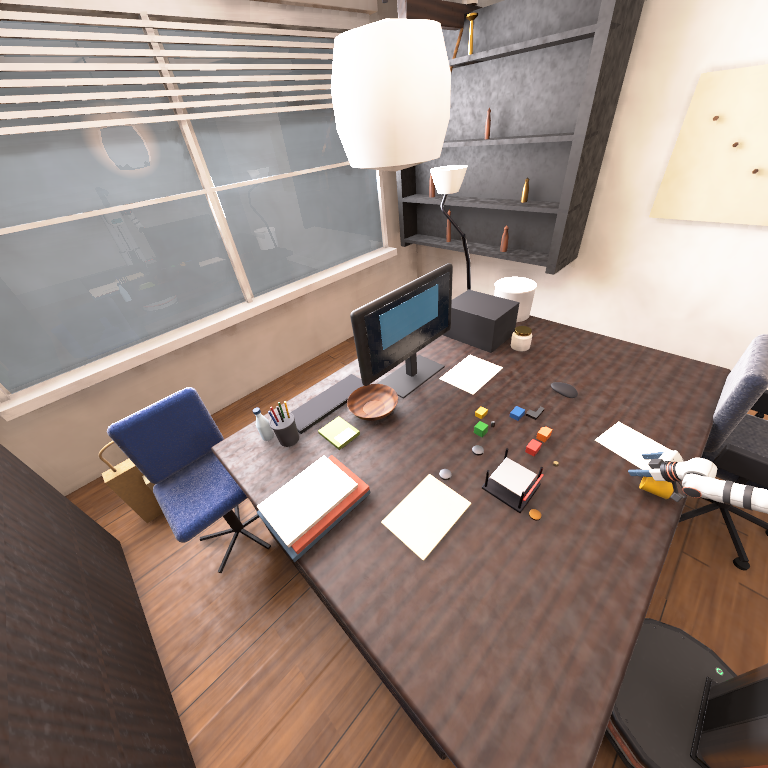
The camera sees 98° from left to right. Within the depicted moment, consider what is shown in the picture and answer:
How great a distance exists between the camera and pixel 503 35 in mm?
2238

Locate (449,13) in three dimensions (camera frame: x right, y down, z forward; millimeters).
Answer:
(446, -2525, 2248)

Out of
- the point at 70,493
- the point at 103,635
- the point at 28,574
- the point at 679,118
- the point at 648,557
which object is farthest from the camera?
the point at 70,493

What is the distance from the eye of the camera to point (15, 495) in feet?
4.451

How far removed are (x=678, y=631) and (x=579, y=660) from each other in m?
0.811

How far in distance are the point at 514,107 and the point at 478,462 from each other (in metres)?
2.606

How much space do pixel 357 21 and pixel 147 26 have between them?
1.518 m

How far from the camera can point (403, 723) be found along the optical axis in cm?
133.6

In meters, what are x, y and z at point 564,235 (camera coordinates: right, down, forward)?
(1.323, -1.088, 2.417)

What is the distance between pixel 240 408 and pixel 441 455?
7.280ft

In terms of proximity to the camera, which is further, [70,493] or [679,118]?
[70,493]

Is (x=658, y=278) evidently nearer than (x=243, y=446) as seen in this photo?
No

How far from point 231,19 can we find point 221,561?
10.543 ft

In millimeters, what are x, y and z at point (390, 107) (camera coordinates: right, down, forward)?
(18, -749, 894)

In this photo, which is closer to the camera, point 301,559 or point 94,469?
point 301,559

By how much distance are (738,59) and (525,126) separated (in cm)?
109.1

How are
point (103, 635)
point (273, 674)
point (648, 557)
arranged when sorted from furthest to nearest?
1. point (273, 674)
2. point (103, 635)
3. point (648, 557)

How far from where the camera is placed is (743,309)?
89.22 inches

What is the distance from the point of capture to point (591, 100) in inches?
76.31

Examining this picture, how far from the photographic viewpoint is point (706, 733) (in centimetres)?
104.9

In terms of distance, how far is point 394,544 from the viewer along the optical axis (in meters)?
1.145

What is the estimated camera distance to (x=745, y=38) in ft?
5.745

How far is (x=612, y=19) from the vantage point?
5.705ft
